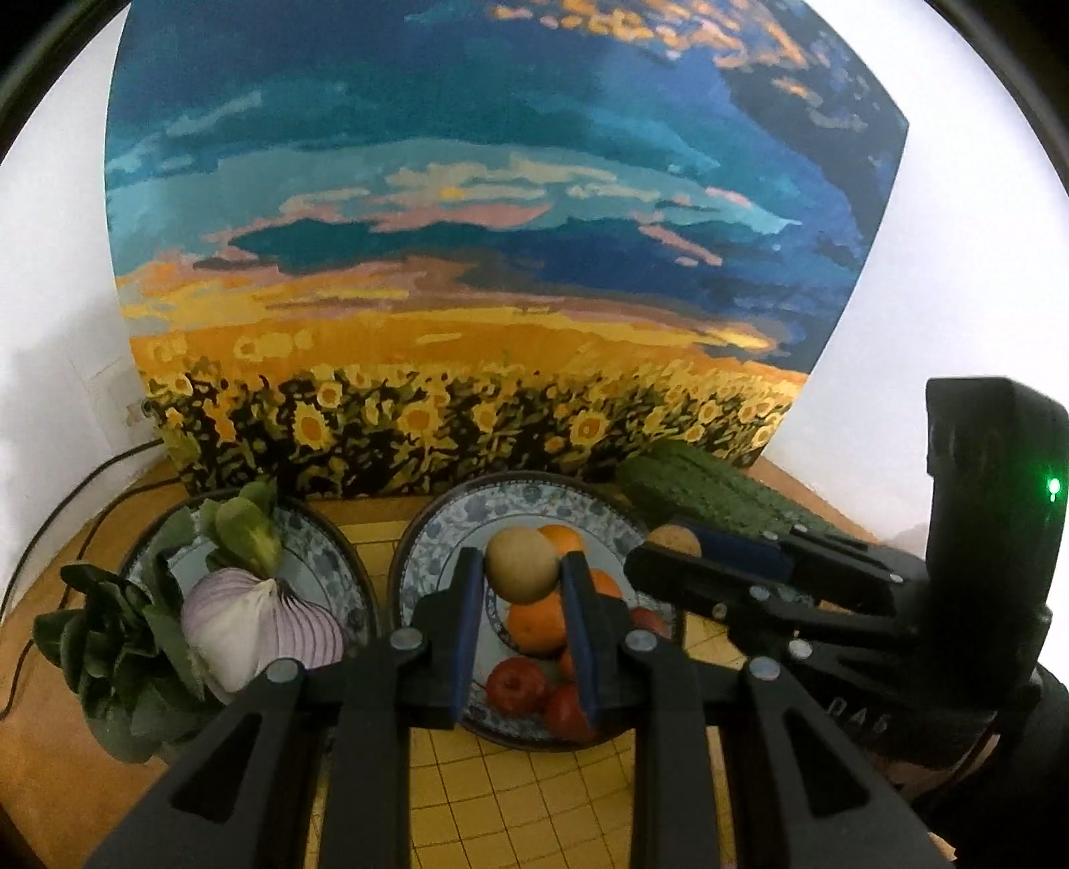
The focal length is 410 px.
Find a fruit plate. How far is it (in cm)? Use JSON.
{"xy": [473, 511], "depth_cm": 25.7}
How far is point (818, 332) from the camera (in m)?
0.262
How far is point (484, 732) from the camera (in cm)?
16.2
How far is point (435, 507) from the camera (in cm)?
24.3
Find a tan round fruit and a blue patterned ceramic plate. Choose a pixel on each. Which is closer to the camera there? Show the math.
Tan round fruit: at (521, 559), depth ≈ 11.7 cm
Blue patterned ceramic plate: at (321, 568), depth ≈ 20.8 cm
Comparison: 11.7 < 20.8
Closer: tan round fruit
